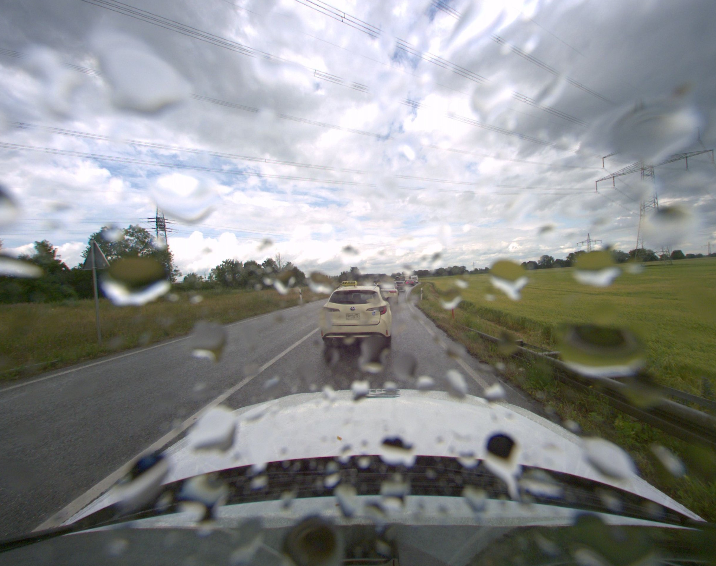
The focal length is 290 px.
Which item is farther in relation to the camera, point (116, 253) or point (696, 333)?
point (116, 253)

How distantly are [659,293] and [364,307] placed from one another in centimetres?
2837

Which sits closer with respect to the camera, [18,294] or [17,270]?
[18,294]

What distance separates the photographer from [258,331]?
962 centimetres

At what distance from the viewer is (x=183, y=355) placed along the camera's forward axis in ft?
21.2

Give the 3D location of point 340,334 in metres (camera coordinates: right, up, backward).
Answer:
(-0.38, -1.15, -6.52)

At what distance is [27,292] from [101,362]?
39015 mm

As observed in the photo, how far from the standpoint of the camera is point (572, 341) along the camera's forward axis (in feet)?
29.4

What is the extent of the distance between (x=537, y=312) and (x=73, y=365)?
17.2 meters

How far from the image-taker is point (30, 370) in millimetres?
5720

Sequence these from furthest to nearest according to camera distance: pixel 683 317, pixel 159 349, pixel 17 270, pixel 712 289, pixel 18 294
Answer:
1. pixel 17 270
2. pixel 18 294
3. pixel 712 289
4. pixel 683 317
5. pixel 159 349

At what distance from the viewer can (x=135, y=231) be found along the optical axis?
5166 centimetres

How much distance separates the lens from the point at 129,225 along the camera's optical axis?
51672 millimetres

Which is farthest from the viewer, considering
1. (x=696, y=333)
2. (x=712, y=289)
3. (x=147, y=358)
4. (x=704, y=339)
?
(x=712, y=289)

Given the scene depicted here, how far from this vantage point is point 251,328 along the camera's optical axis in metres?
10.4

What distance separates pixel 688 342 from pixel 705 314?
683 centimetres

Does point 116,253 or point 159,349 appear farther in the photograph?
point 116,253

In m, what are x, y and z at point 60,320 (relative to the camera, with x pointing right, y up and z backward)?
(-18.50, -2.29, -18.97)

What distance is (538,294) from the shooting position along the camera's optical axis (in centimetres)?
2654

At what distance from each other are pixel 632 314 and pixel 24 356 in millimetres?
21913

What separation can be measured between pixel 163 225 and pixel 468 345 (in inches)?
3241

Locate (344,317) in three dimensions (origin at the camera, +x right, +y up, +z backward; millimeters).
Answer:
(-290, -775, -6534)

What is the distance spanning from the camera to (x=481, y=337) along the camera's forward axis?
6684 millimetres
